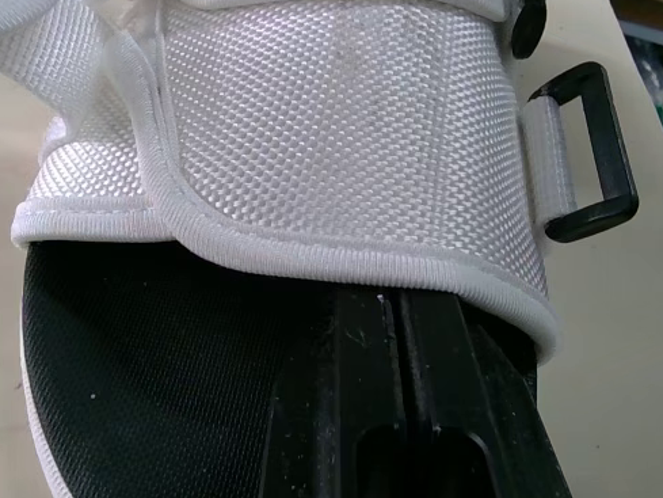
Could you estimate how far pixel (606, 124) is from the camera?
4.3 inches
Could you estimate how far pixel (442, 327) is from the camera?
2.7 inches
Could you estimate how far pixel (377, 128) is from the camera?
3.3 inches
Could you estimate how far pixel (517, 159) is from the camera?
3.9 inches
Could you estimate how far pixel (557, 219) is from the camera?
4.4 inches
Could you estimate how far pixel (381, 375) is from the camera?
2.4 inches
